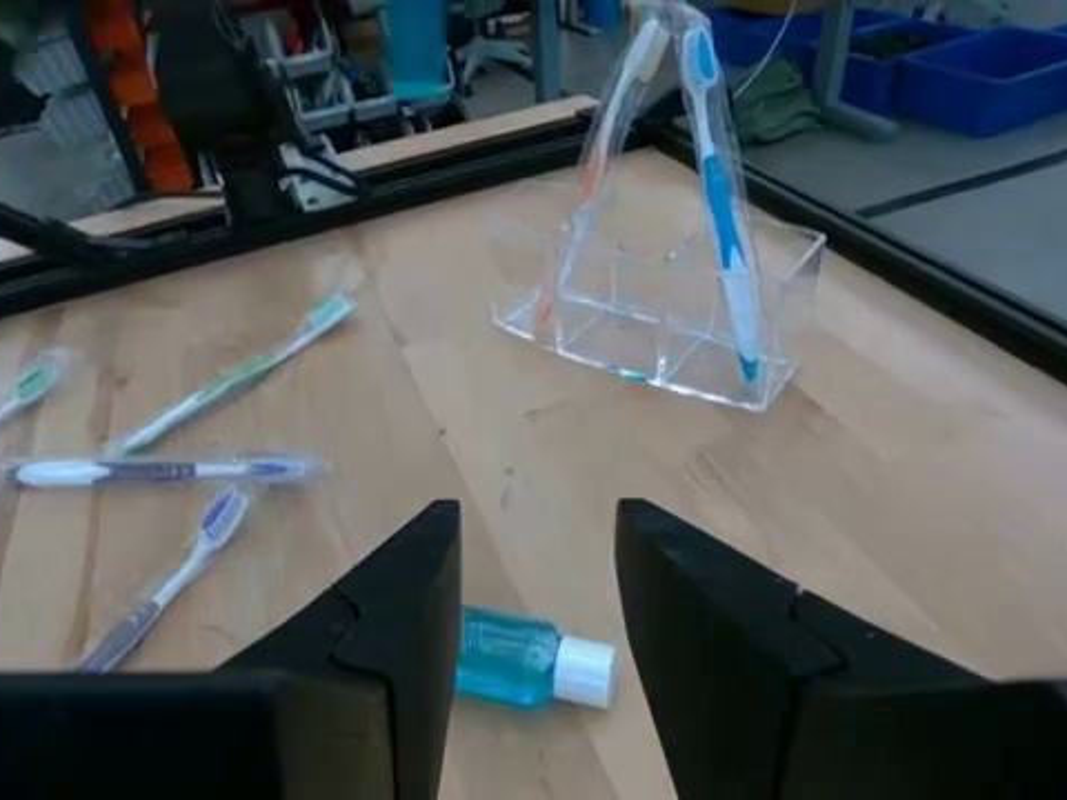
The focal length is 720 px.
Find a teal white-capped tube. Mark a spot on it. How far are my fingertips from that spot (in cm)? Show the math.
Where the fingertips would meet: at (536, 525), depth ≈ 10.9 cm
Teal white-capped tube: at (525, 667), depth ≈ 26.0 cm
Forward = object depth - fingertip depth = 26.0 - 10.9 = 15.1 cm
Right of the fingertips ≈ 1.1 cm
Down from the fingertips ≈ 7.7 cm
Distance = sqrt(forward^2 + right^2 + down^2) = sqrt(15.1^2 + 1.1^2 + 7.7^2) = 17.0 cm
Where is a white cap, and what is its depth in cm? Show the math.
Pixel: (585, 676)
Edge pixels: (579, 704), (591, 641)
Size in the image = sqrt((591 - 579)^2 + (704 - 641)^2) = 64 px
Actual size ≈ 2.2 cm
Distance = focal length * actual size / size in the image = 720 * 2.2 / 64 = 24.8 cm
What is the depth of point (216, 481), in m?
0.388
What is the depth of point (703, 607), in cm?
7.5
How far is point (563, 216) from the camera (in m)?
0.585
